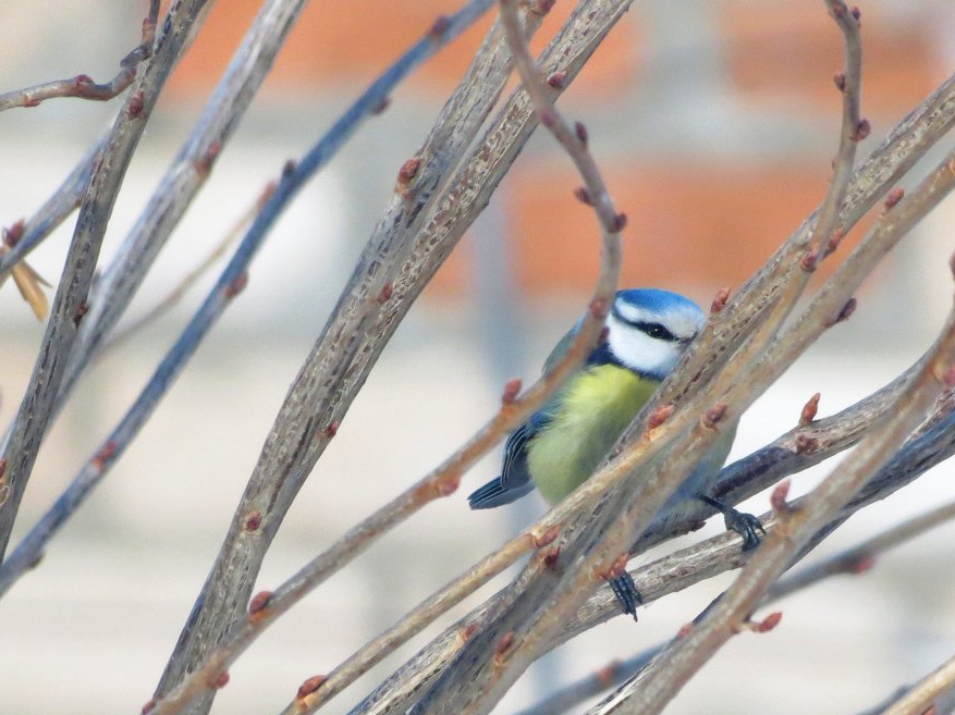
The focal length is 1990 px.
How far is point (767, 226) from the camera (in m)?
0.677
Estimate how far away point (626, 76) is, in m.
0.677
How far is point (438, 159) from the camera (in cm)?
41.6
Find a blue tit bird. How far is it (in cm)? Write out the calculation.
Pixel: (609, 414)
Edges: (554, 503), (675, 294)
Size in pixels = √((675 − 554)² + (503 − 294)²) = 241 px
Physical size ≈ 7.5 cm
Depth = focal length × physical size / size in pixels = 1990 × 7.5 / 241 = 61.9 cm
